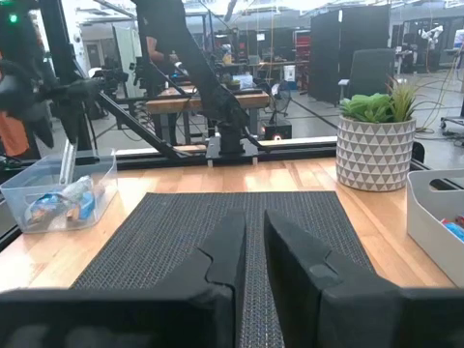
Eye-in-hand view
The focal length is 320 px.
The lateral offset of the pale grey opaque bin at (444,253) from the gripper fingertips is 23 centimeters to the right.
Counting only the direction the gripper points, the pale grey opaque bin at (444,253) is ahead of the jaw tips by 20 centimeters.
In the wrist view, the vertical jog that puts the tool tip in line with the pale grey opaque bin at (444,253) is 15 centimeters down.
